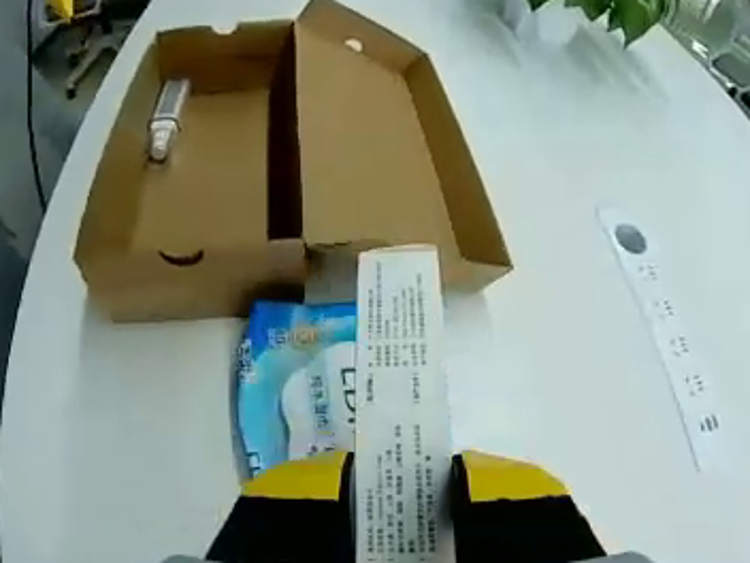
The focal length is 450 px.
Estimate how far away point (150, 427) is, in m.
0.260
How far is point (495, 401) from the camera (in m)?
0.317
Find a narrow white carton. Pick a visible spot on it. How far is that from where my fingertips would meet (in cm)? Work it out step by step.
Where the fingertips would meet: at (442, 439), depth ≈ 12.8 cm
Narrow white carton: at (405, 536), depth ≈ 9.8 cm
Ahead = object depth − fingertip depth = 9.8 − 12.8 = -3.0 cm
Right of the fingertips ≈ -1.1 cm
Down from the fingertips ≈ 1.6 cm
Distance = √(ahead² + right² + down²) = √((-3.0)² + (-1.1)² + 1.6²) = 3.6 cm
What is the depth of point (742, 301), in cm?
42.4
